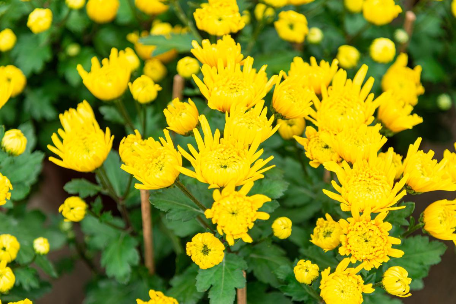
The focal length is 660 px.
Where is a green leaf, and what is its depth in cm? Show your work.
Location: (120, 258)
Edges: (114, 278), (127, 234)
Size in the image = sqrt((127 - 114)^2 + (278 - 234)^2) = 46 px
Physical size: about 3.7 cm
Distance from the camera = focal length * physical size / size in the image = 660 * 3.7 / 46 = 53.1 cm
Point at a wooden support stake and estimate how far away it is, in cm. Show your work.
Location: (148, 231)
Edges: (144, 189), (150, 273)
Size in the image = sqrt((150 - 144)^2 + (273 - 189)^2) = 84 px
Physical size: about 6.8 cm
Distance from the camera = focal length * physical size / size in the image = 660 * 6.8 / 84 = 53.4 cm
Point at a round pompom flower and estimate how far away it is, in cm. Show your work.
Location: (205, 250)
Edges: (188, 242), (223, 259)
Size in the image = sqrt((223 - 188)^2 + (259 - 242)^2) = 39 px
Physical size: about 2.5 cm
Distance from the camera = focal length * physical size / size in the image = 660 * 2.5 / 39 = 42.3 cm
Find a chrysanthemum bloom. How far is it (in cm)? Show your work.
Location: (223, 159)
Edges: (178, 148), (273, 166)
Size in the image = sqrt((273 - 178)^2 + (166 - 148)^2) = 97 px
Physical size: about 6.2 cm
Distance from the camera = focal length * physical size / size in the image = 660 * 6.2 / 97 = 42.2 cm
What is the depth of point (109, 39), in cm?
66.6
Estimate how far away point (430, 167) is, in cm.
44.5
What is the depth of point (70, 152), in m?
0.466
